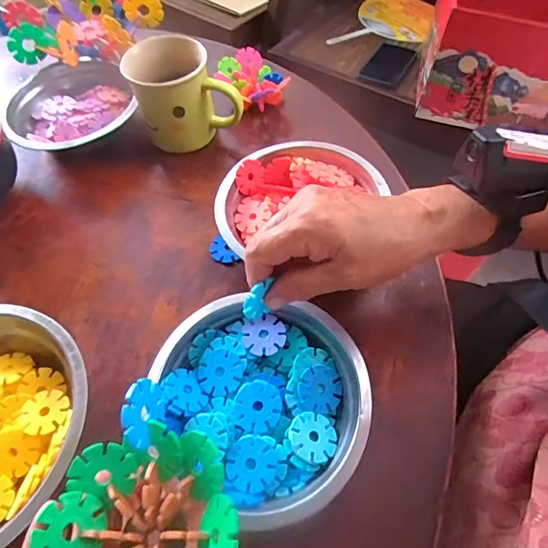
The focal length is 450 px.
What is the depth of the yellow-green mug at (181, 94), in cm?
46.4
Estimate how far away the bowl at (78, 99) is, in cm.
48.8
